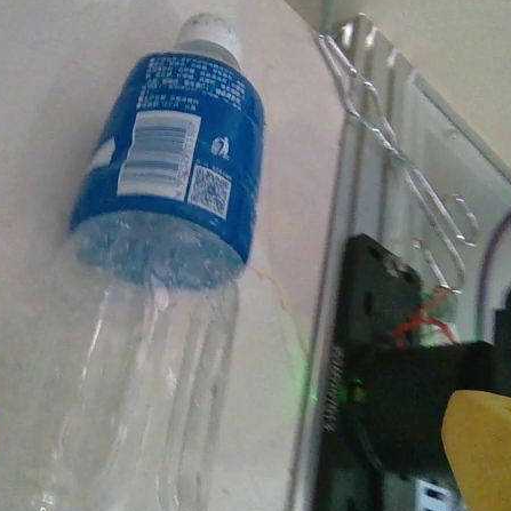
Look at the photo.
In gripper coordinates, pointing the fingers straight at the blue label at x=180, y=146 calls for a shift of 12 mm left and 39 mm up.
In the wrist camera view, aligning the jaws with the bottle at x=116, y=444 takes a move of 36 mm left and 63 mm down.
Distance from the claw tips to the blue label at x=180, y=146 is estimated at 86 mm.
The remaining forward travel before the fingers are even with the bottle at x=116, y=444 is 47 mm.
